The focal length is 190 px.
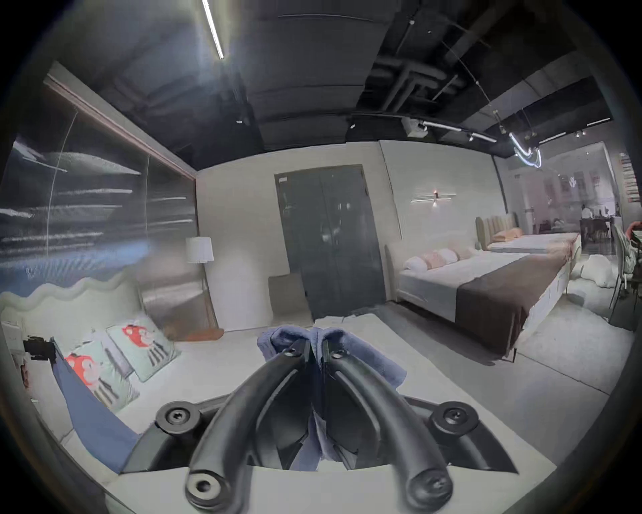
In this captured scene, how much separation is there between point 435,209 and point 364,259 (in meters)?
1.69

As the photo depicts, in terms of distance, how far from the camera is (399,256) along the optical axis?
9.036 ft

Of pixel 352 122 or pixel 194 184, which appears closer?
pixel 352 122

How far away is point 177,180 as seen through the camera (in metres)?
2.12

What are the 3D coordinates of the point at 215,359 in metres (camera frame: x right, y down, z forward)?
(-0.644, 0.621, 0.943)

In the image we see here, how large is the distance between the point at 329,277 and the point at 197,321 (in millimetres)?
2041

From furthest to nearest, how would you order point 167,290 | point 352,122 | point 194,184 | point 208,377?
point 194,184
point 352,122
point 167,290
point 208,377

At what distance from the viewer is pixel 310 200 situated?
112.16 inches

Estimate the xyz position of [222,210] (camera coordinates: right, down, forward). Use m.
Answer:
(-1.564, -0.747, 2.707)

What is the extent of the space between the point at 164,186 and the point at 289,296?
215.5 centimetres

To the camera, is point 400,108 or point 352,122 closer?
point 352,122

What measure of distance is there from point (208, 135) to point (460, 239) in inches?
200.84

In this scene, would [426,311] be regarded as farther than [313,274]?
No

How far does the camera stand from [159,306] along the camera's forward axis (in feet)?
4.87

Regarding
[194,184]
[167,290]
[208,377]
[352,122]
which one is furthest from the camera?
[194,184]

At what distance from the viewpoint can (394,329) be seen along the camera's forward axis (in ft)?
6.67

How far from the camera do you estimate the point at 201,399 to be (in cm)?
56.6

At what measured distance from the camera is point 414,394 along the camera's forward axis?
1.623ft

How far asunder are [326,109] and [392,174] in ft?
5.27

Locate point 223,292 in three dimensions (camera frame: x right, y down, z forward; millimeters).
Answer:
(-1525, 537, 2710)

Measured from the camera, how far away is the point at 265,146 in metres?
2.63

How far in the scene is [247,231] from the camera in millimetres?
2754

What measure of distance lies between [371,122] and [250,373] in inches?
156.73
